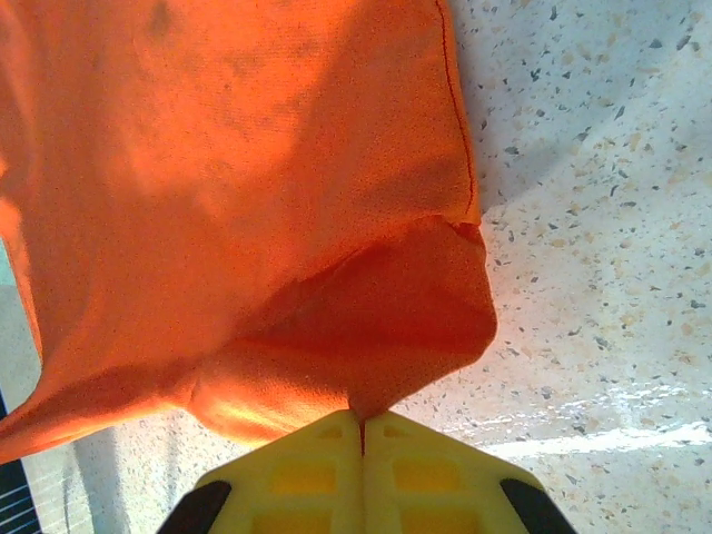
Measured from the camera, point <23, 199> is 41.2 centimetres away.
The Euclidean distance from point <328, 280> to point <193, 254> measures 12.3 centimetres.
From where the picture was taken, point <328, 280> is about 16.7 centimetres away.
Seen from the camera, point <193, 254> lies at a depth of 25.4 centimetres.
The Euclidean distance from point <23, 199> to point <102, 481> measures 28.6 centimetres.
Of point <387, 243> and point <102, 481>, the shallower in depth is point <387, 243>.
